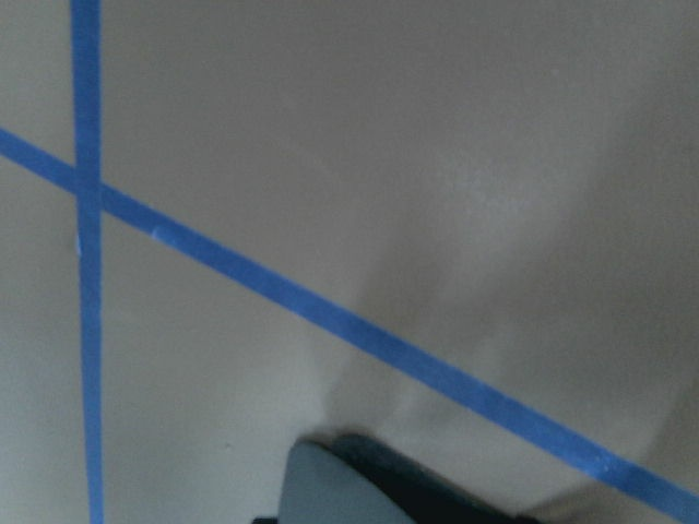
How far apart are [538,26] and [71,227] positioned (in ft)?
0.512

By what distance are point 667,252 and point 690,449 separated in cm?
5.1

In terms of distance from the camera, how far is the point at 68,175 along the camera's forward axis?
0.162 m

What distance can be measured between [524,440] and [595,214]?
0.064m

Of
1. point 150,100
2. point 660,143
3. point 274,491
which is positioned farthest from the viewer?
point 274,491

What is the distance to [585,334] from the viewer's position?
115 mm

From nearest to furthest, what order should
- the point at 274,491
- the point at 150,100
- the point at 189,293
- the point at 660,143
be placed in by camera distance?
the point at 660,143 → the point at 150,100 → the point at 189,293 → the point at 274,491

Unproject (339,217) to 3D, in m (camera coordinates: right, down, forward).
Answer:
(-0.003, -0.011, 0.128)

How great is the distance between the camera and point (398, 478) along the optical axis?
6.17 inches

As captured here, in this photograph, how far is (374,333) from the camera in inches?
5.46

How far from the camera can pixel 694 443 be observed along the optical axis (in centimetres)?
11.5

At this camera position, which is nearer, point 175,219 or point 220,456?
point 175,219

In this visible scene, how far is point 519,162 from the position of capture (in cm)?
10.4

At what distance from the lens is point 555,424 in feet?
0.418

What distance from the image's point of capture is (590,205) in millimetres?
102

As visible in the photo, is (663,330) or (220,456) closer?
(663,330)

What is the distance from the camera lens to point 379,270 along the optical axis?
13.0cm

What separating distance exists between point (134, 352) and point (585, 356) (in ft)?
0.507

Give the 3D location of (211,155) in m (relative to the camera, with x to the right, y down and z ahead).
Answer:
(-0.037, -0.028, 0.135)

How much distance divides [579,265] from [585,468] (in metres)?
0.057

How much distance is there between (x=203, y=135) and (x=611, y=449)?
131 mm

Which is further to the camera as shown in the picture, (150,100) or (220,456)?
(220,456)

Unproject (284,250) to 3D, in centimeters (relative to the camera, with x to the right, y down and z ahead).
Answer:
(-1.8, -0.3, 13.9)
